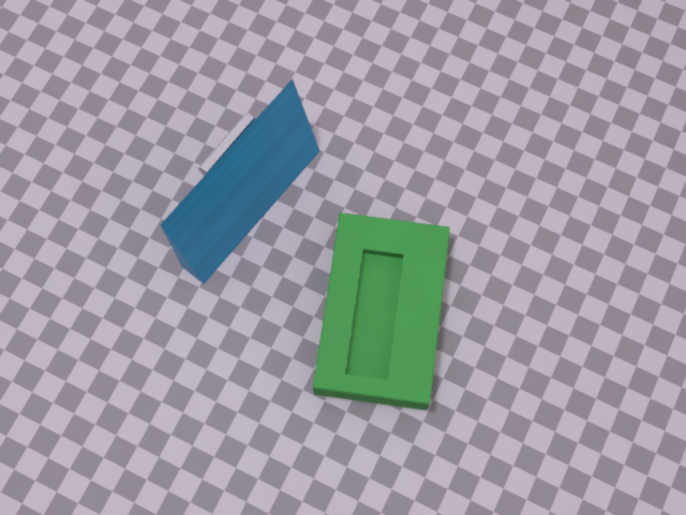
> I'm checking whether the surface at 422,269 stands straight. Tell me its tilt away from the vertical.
90°
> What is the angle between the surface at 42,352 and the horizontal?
0°
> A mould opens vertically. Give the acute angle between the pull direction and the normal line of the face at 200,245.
77°
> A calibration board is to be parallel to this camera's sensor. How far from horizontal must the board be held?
18°
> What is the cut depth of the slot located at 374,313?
0.5 centimeters
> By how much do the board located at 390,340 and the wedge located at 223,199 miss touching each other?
2.8 centimeters
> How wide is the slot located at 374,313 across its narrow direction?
1.7 centimeters
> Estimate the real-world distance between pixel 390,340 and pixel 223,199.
8.6 centimeters
